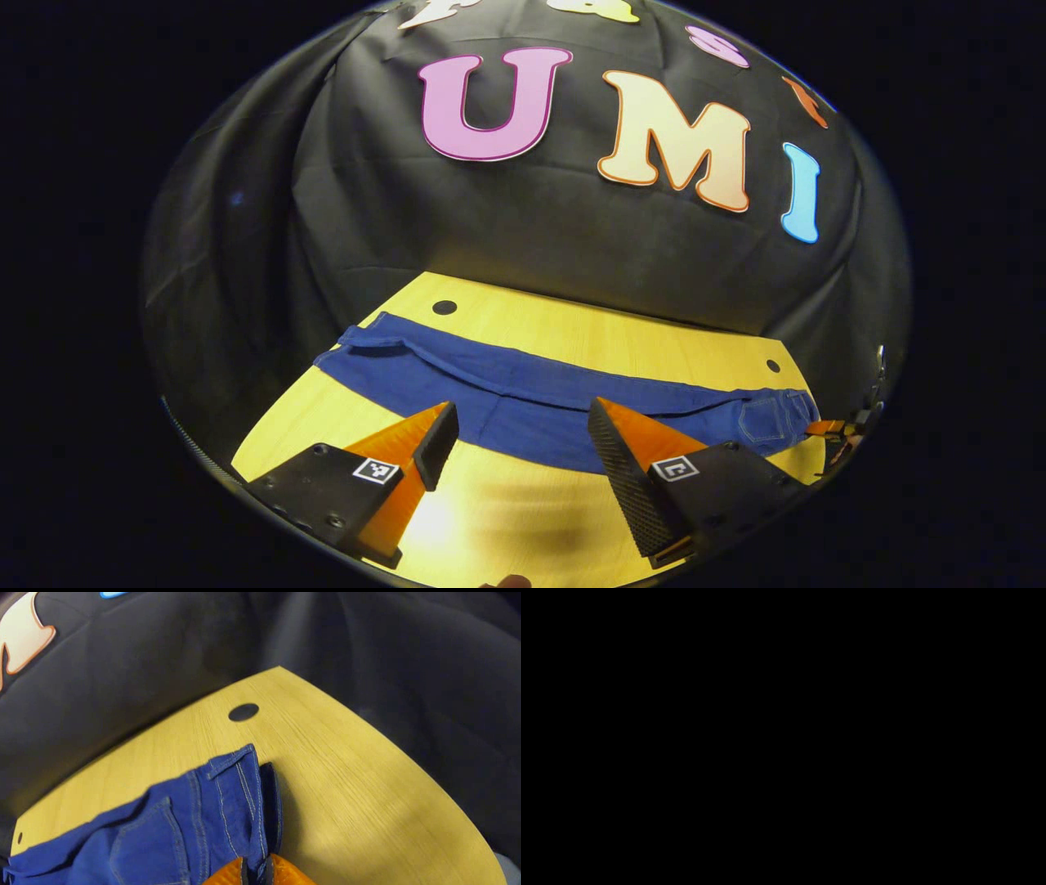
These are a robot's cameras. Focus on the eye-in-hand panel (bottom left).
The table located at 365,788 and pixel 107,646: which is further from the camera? Pixel 107,646
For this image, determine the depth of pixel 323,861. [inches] 6.3 in
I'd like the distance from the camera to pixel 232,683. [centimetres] 50.6 cm
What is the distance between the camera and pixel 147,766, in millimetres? 357 mm
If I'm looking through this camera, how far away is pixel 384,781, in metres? 0.212 m
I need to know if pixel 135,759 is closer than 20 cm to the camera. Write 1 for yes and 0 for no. 0
